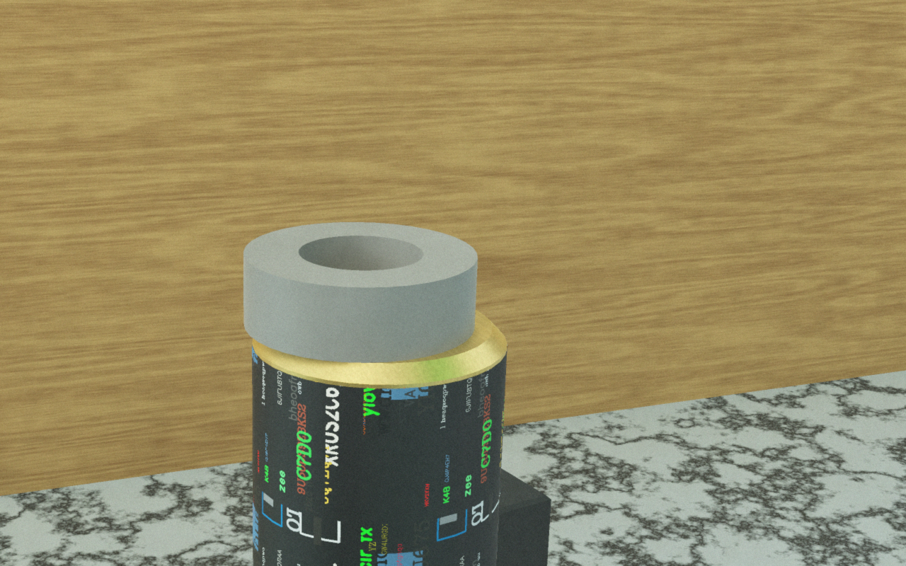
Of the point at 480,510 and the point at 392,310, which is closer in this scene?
the point at 392,310

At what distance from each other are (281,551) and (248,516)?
262.0cm

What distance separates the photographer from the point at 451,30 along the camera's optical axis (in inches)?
121.97

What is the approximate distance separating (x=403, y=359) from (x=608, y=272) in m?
3.09

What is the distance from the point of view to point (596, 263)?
3408 millimetres

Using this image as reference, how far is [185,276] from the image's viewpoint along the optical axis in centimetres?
301.8

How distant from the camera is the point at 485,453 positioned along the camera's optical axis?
14.89 inches

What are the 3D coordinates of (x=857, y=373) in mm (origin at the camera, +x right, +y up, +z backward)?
(1039, -234, -3826)

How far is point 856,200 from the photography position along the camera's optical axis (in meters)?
3.66

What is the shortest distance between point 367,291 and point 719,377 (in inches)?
132.69

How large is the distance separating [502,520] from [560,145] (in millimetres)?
1924

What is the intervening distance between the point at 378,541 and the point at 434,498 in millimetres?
17

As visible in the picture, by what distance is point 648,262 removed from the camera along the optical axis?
3.46 meters

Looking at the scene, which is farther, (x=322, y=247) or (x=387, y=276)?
(x=322, y=247)

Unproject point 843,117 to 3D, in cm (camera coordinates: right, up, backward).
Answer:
(93.6, 39.8, -357.2)

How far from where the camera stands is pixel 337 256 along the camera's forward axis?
396mm

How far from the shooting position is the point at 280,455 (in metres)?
0.37

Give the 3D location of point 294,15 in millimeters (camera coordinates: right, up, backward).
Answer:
(-315, 531, -2952)

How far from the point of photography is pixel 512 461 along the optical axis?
324.5 centimetres
